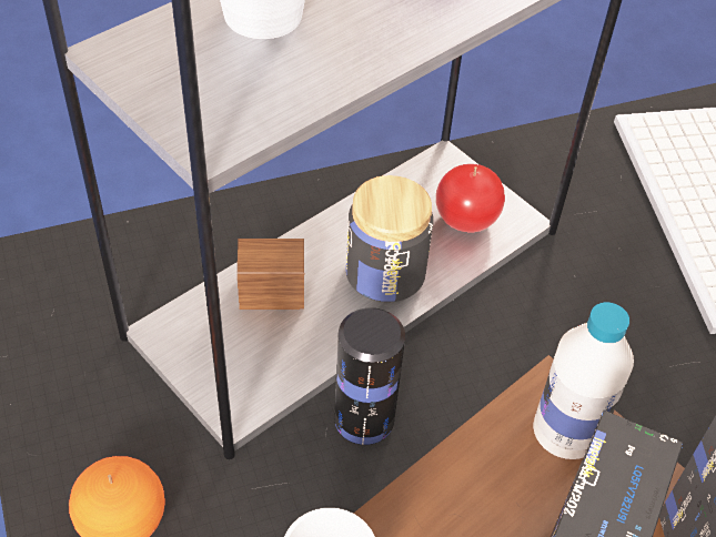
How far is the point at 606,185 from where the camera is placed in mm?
1123

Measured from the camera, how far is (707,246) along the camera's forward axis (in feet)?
3.443

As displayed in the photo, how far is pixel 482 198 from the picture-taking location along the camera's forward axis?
39.71 inches

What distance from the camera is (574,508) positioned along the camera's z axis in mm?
673

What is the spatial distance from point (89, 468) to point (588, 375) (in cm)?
39.7

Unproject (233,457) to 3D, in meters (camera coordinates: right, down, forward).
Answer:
(-0.106, 0.162, 0.893)

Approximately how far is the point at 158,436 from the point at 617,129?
2.030 feet

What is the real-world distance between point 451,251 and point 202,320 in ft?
0.834

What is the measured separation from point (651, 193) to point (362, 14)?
47.6 centimetres

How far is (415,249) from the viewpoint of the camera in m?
0.937

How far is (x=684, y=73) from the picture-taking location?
7.987 feet

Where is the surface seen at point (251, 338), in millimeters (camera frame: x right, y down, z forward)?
(-98, 65, 959)

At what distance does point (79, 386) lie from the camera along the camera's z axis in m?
0.933

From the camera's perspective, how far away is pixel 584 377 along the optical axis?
0.816 m

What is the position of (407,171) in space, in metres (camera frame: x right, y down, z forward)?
(0.053, -0.103, 1.107)

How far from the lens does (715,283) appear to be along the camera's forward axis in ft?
3.343

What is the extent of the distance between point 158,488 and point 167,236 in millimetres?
311
